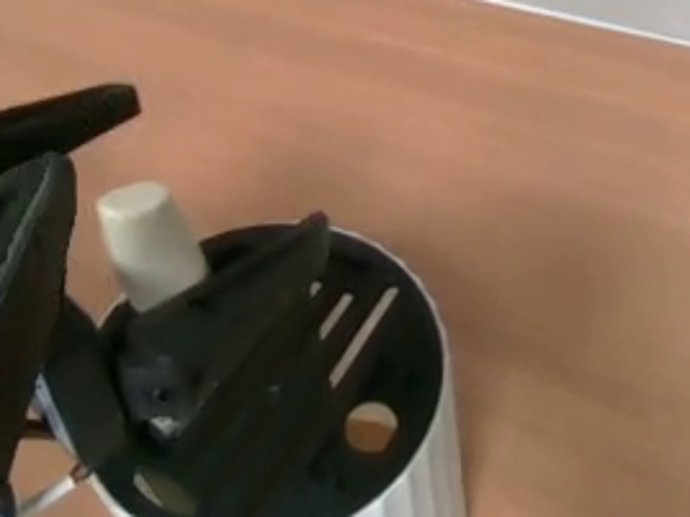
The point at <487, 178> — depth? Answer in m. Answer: ~0.684 m
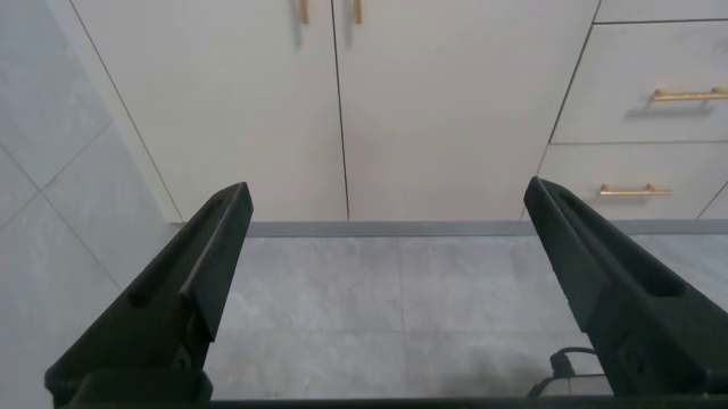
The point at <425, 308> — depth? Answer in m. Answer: ~0.888 m
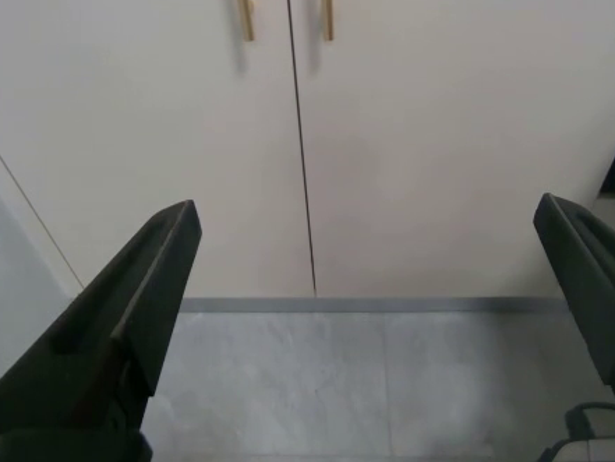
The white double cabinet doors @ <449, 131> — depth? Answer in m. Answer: ~0.574 m
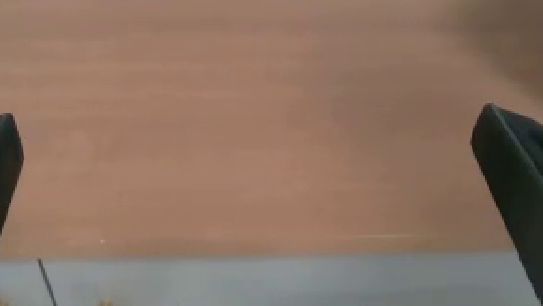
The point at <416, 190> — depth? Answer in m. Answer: ~0.444 m
